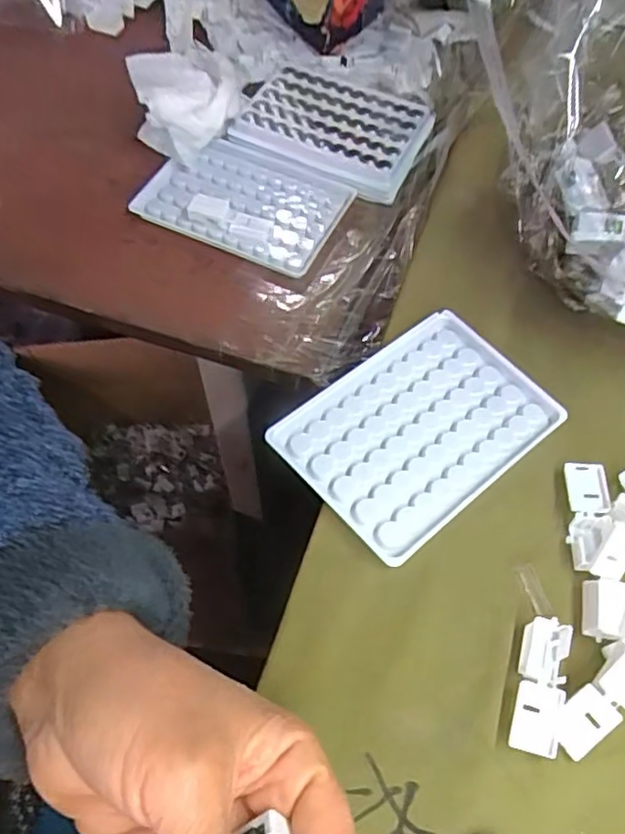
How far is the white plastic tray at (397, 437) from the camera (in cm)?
32.3
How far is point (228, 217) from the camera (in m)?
0.424
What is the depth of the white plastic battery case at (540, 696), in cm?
26.8
